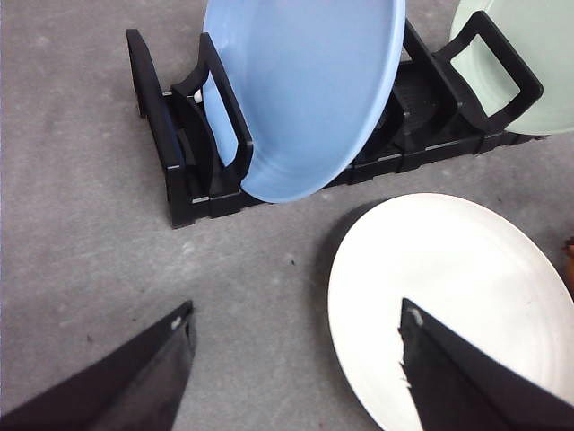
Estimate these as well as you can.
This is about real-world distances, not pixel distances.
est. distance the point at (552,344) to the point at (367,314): 15.4 centimetres.
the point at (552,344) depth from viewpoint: 32.5 centimetres.
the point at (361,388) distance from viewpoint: 27.5 centimetres.
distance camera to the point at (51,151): 31.7 centimetres.
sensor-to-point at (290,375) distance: 28.1 centimetres.
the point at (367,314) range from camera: 30.7 centimetres.
